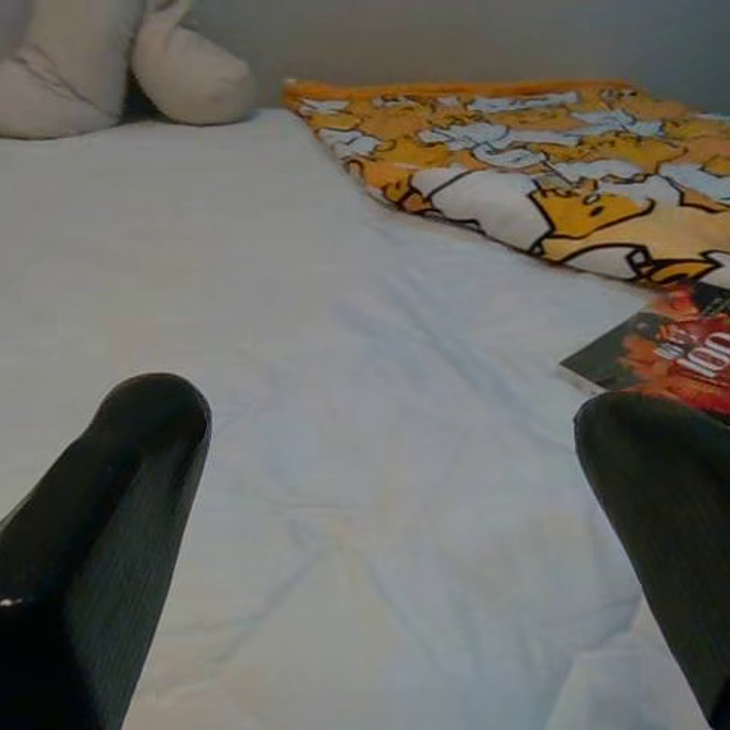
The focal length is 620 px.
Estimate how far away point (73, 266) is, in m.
0.57
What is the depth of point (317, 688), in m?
0.25
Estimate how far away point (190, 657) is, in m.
0.26
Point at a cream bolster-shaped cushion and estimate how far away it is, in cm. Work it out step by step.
Position in the image: (195, 82)
Endpoints: (155, 103), (218, 45)
Size in pixels = √((218 − 155)² + (103 − 45)²) = 86 px
True size ≈ 13.9 cm
Distance = focal length × true size / size in pixels = 620 × 13.9 / 86 = 100.2 cm
